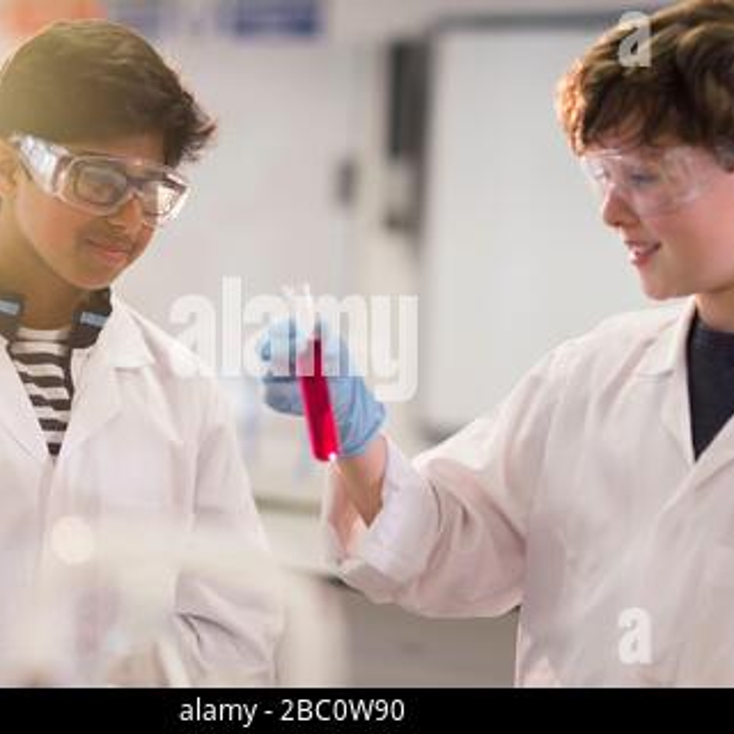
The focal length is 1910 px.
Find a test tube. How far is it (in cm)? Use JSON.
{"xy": [317, 391], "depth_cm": 193.5}
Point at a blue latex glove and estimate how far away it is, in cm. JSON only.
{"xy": [338, 379], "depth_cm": 193.2}
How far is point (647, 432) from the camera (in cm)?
199.8
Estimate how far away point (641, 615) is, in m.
1.95
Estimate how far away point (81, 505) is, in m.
1.96
